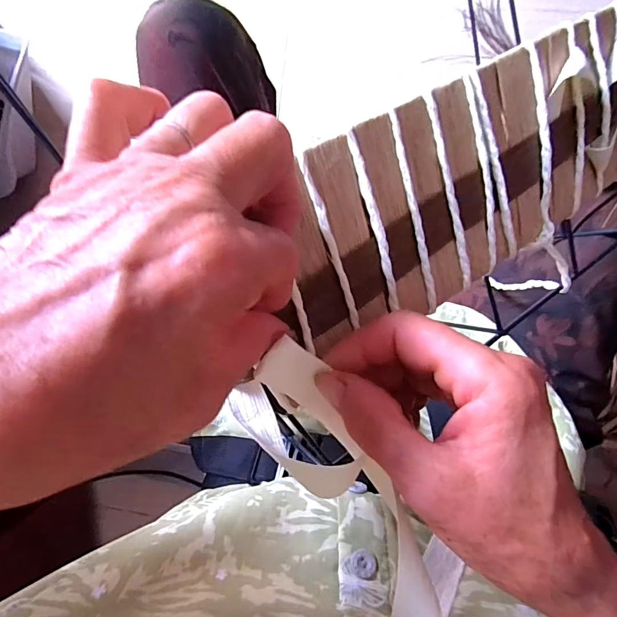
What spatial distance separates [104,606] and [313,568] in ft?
0.296

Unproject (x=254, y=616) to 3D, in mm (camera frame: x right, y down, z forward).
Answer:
(-22, 124, 162)

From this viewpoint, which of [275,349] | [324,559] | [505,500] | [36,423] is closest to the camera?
[36,423]

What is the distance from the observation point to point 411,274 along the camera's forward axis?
0.208 meters

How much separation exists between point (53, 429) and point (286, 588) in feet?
0.471

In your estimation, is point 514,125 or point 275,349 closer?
point 275,349

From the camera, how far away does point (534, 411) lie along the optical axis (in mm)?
134

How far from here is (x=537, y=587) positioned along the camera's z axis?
5.28 inches

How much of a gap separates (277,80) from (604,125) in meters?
0.680

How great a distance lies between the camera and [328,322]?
19.2 centimetres

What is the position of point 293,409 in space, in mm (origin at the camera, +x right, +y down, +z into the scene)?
(-7, 47, 192)

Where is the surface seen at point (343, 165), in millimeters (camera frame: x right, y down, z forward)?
(16, -62, 182)

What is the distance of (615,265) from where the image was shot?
327mm

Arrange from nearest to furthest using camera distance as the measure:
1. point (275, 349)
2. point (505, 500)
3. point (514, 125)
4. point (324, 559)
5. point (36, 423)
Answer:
point (36, 423) → point (505, 500) → point (275, 349) → point (324, 559) → point (514, 125)

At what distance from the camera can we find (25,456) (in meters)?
0.088

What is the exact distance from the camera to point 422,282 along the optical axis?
21.2 cm

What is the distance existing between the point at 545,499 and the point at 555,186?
19.1cm

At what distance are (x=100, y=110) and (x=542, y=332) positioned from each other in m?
0.364

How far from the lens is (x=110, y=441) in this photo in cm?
9.8

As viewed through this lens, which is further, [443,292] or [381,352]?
[443,292]

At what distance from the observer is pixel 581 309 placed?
1.121 feet

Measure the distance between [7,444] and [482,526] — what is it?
0.138m

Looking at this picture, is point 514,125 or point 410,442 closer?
point 410,442
